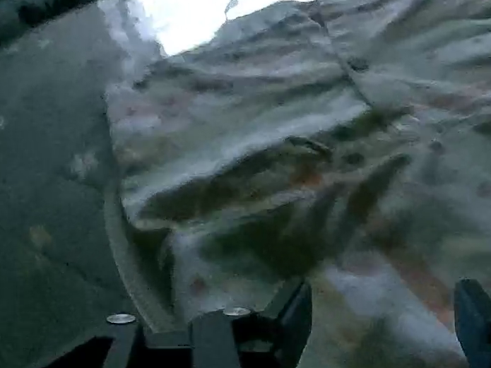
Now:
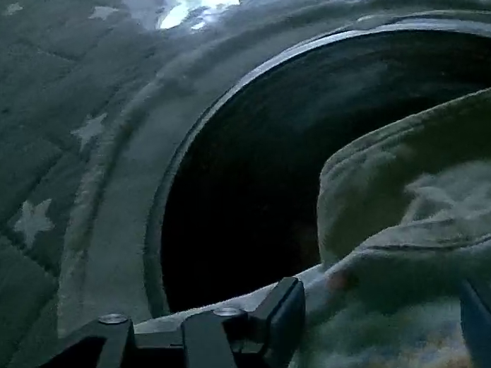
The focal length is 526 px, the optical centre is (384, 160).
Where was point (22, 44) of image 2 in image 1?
[57, 64]
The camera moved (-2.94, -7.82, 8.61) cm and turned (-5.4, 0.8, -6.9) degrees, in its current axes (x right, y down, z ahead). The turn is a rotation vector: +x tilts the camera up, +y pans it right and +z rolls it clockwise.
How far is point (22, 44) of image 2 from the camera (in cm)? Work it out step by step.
Match in image 1: (57, 64)
Lens distortion: too large to triangulate
Depth ≈ 30.5 cm
